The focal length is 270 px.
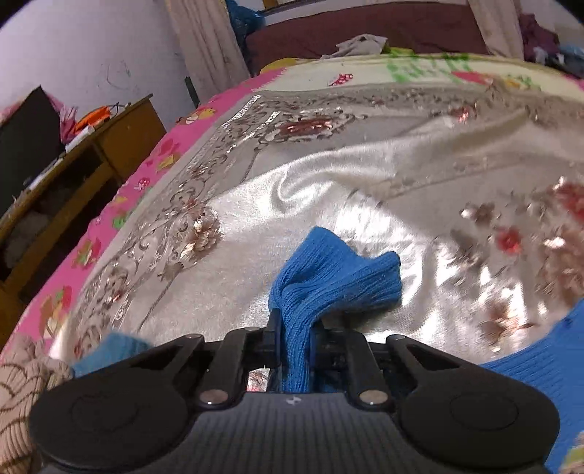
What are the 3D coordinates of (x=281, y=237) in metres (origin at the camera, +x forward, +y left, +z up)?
(0.257, 0.011, 0.015)

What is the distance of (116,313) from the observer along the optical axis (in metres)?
0.257

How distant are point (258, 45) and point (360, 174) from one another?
6.437ft

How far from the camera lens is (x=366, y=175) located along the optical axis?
276 mm

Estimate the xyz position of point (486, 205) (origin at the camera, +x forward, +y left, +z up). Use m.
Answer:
(0.219, -0.192, 0.048)

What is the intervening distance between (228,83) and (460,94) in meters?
1.807

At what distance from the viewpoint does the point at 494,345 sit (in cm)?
14.6

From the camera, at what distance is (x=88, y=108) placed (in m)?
1.093

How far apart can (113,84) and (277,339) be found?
194.4 cm

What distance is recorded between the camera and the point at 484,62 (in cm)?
55.7

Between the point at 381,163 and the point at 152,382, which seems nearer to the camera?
the point at 152,382

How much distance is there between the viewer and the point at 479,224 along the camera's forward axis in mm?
205

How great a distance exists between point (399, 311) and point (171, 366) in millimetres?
159

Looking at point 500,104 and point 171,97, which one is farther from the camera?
point 171,97

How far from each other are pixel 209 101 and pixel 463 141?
747mm

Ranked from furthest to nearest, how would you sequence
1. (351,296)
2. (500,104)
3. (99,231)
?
(99,231)
(500,104)
(351,296)

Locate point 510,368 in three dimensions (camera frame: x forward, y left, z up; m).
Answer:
(0.122, -0.141, -0.074)

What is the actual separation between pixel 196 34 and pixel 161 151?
1.608 metres

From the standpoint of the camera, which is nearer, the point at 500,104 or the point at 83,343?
the point at 83,343

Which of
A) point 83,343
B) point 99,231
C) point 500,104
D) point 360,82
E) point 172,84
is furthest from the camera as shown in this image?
point 172,84

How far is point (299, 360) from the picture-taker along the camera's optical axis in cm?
11.6

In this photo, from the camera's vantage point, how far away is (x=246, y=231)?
278mm

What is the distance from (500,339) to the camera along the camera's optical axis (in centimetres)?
14.6
